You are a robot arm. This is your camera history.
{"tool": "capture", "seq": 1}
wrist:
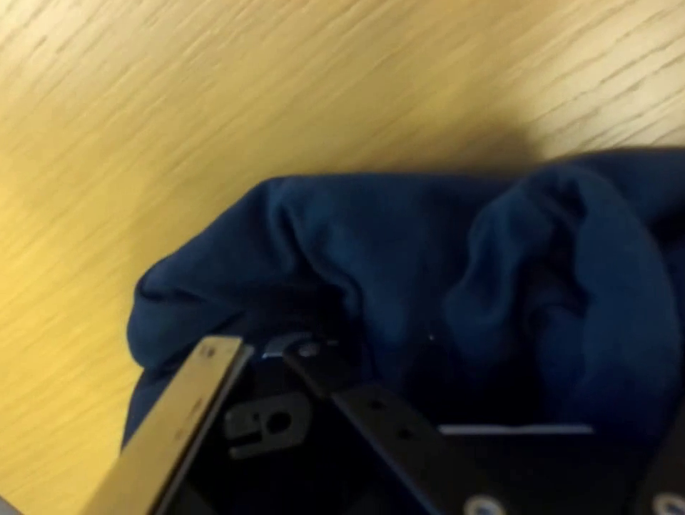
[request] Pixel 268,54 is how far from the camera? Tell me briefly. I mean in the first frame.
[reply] The camera sees pixel 268,54 at a depth of 14.6 cm.
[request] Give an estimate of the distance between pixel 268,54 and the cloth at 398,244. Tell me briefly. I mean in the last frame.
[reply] The straight-line distance between pixel 268,54 and the cloth at 398,244 is 6.4 cm.
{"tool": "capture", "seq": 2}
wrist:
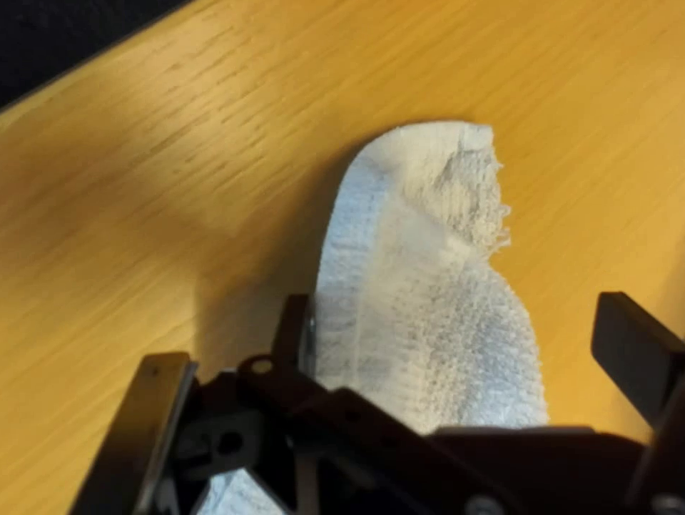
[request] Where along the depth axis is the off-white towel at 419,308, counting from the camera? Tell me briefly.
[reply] The off-white towel at 419,308 sits 17.0 cm from the camera.
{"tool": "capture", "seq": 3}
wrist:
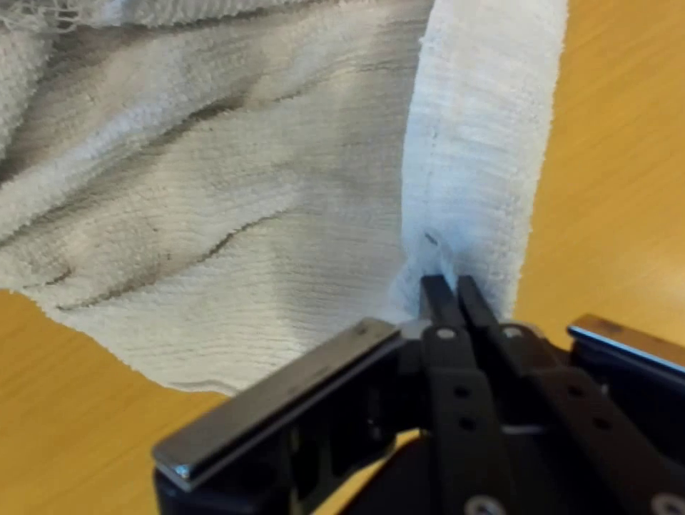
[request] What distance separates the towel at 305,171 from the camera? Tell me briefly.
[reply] Seen from the camera, the towel at 305,171 lies at a depth of 25.1 cm.
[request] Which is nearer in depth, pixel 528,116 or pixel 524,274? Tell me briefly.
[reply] Looking at pixel 528,116 and pixel 524,274, what sits nearer the lens is pixel 528,116.
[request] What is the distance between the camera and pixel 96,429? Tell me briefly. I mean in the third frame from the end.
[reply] The camera is separated from pixel 96,429 by 22.4 cm.
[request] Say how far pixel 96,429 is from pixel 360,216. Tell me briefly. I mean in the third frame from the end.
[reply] The real-world distance between pixel 96,429 and pixel 360,216 is approximately 16.2 cm.
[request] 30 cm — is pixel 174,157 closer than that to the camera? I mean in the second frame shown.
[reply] Yes
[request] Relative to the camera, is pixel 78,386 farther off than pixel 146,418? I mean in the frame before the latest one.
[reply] Yes
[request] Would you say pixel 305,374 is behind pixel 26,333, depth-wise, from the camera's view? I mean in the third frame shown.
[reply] No
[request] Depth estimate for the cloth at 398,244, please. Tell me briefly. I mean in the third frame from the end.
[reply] The estimated depth of the cloth at 398,244 from the camera is 13.6 cm.
